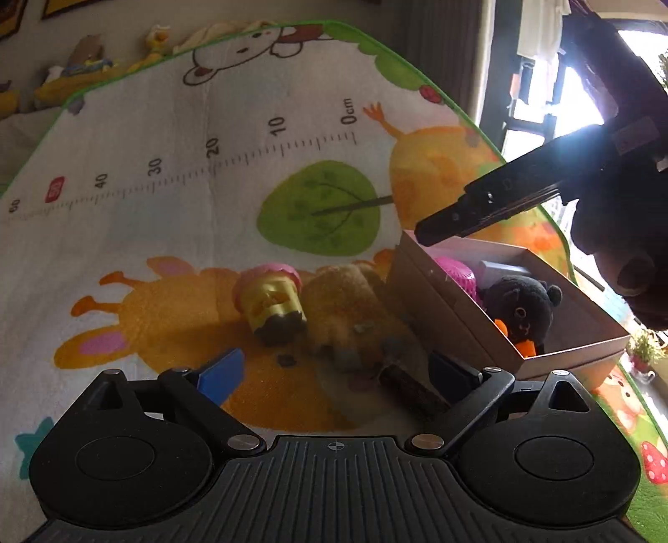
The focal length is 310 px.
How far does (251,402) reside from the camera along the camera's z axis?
0.179 metres

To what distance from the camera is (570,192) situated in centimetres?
12.7

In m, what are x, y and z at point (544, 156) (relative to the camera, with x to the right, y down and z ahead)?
(0.097, -0.055, 0.113)

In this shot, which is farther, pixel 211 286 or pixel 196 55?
pixel 196 55

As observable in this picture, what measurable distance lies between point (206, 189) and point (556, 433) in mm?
447

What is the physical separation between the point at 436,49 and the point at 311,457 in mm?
1023

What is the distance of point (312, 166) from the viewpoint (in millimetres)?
405

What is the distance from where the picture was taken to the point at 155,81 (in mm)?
422

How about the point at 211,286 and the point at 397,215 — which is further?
the point at 397,215

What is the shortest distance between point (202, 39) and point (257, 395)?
3.400 feet

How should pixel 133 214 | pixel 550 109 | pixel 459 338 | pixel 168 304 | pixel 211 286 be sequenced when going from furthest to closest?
pixel 550 109 → pixel 133 214 → pixel 211 286 → pixel 168 304 → pixel 459 338

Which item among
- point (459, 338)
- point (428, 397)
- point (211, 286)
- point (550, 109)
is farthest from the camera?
point (550, 109)

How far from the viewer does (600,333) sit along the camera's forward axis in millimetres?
237

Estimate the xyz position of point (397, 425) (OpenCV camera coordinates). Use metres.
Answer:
(0.040, 0.096, 0.183)

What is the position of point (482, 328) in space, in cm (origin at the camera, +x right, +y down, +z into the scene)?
(9.6, 3.4, 18.6)

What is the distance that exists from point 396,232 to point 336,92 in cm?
23.2

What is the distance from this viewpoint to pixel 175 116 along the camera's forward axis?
41.3 centimetres

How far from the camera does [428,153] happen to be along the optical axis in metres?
0.420

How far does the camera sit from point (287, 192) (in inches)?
15.82

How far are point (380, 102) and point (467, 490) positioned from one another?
1.572 feet

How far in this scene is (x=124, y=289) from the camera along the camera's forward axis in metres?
0.232

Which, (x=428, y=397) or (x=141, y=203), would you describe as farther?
(x=141, y=203)

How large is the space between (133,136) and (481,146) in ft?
1.907
